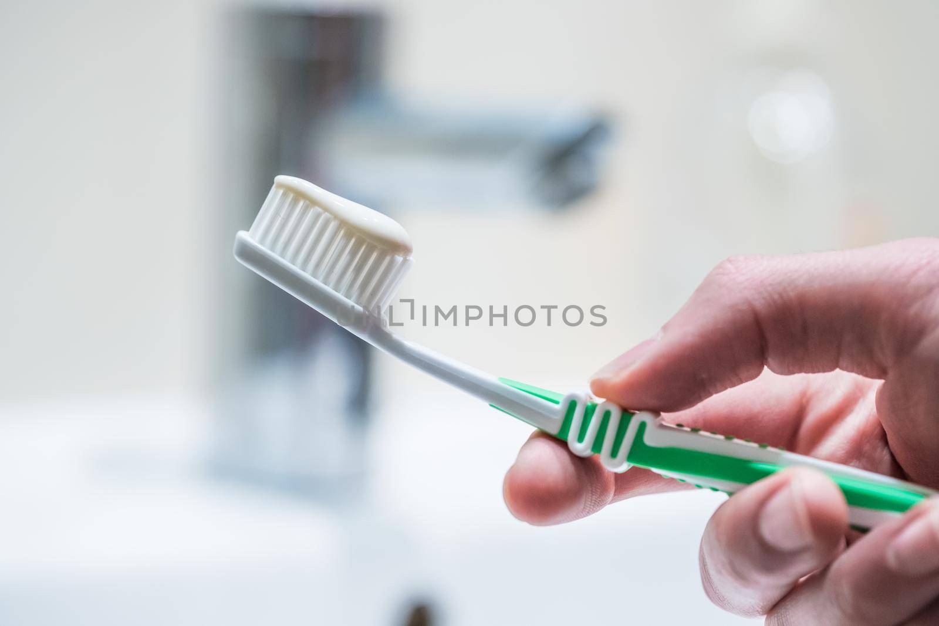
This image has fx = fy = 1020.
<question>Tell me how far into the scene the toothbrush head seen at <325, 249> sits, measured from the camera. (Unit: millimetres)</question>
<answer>195 millimetres, roughly.</answer>
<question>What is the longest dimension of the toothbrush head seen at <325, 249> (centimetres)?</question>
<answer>3.0 centimetres, roughly.</answer>
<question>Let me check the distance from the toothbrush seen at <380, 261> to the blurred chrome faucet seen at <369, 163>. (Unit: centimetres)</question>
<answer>Roughly 8.7 centimetres.</answer>
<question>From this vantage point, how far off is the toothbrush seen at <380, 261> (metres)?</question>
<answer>Roughly 0.190 metres.</answer>
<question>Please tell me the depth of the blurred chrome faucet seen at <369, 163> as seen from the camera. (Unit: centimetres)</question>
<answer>The blurred chrome faucet seen at <369, 163> sits about 27.1 centimetres away.</answer>
